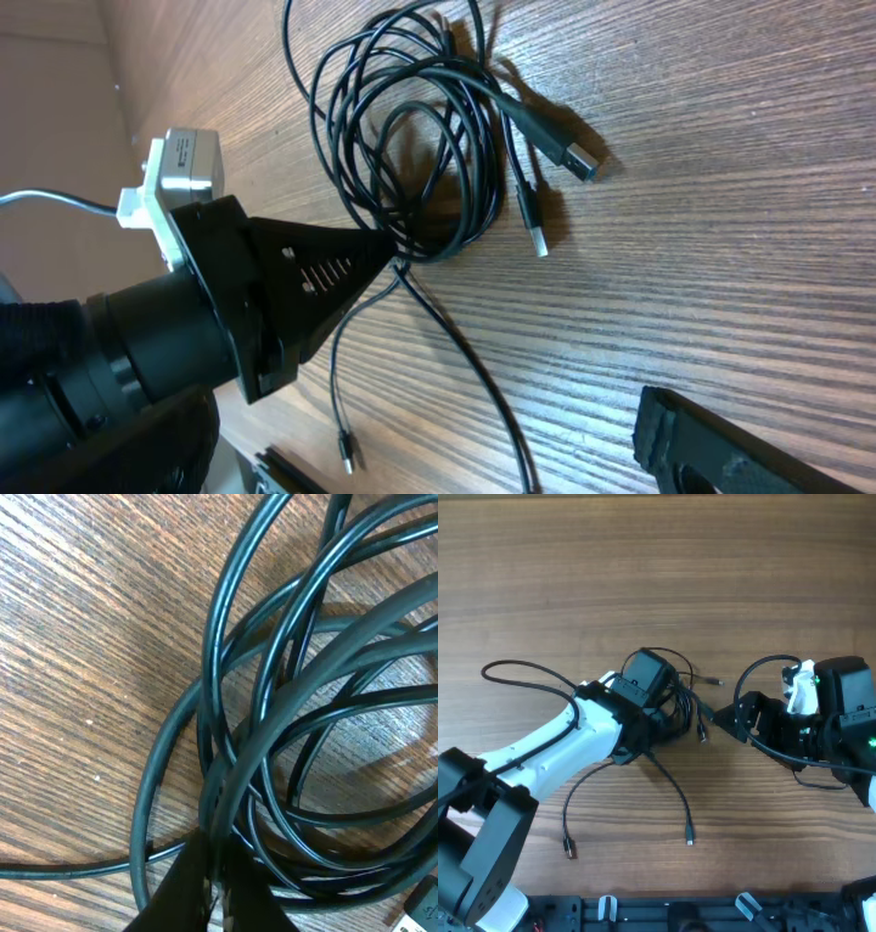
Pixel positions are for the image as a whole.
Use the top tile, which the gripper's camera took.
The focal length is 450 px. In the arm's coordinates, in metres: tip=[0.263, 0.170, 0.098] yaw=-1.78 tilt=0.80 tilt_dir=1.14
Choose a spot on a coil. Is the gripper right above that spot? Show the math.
Coil: at (410, 150)
Where the gripper would land: (640, 285)
Gap right in the picture ~ -0.132 m
Gap up in the picture ~ 0.044 m
Picture right, in the arm's axes = (cos(yaw), sin(yaw)) = (cos(-1.78), sin(-1.78)) = (-0.208, -0.978)
Picture up, in the arm's axes = (-sin(yaw), cos(yaw)) = (0.978, -0.208)
Move = gap right * picture right + gap up * picture up = -0.132 * (-0.208, -0.978) + 0.044 * (0.978, -0.208) = (0.070, 0.120) m
Target = tip + move = (0.263, 0.170) + (0.070, 0.120) = (0.333, 0.290) m
Distance to move = sqrt(0.070**2 + 0.120**2) = 0.139 m
Lined up (within 0.02 m)? 0.139 >= 0.02, so no
